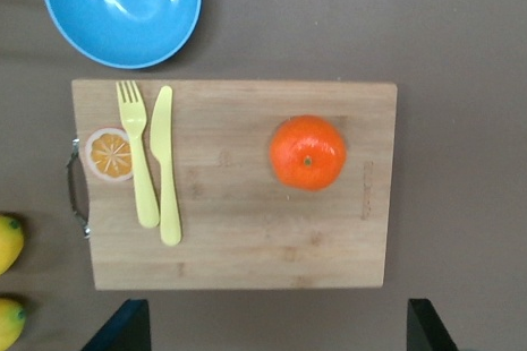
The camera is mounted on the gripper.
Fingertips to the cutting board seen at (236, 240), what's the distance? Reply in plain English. Something like 33.5 cm.
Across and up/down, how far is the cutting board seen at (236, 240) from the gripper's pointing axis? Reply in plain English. Move the gripper 6.9 cm to the left and 7.5 cm down.
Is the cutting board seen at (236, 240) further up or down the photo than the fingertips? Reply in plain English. The cutting board seen at (236, 240) is further up in the photo.
